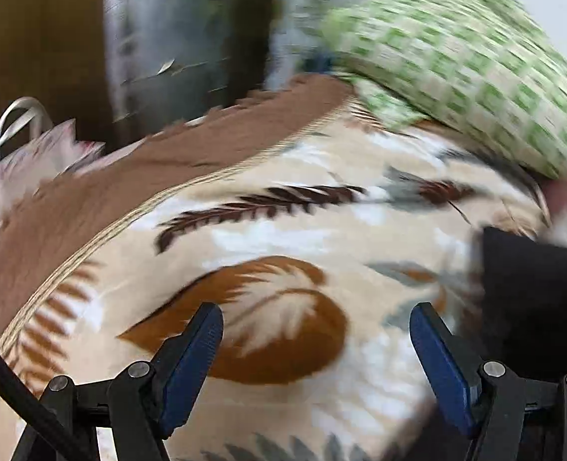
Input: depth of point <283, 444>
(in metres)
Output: Close to 0.156 m.
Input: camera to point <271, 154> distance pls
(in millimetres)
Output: Approximately 399 mm.
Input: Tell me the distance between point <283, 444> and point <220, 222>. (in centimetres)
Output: 20.6 cm
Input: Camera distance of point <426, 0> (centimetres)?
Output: Maybe 41.9 cm.
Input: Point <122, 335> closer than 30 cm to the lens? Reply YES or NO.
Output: YES
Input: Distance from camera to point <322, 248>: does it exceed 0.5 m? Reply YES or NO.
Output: NO
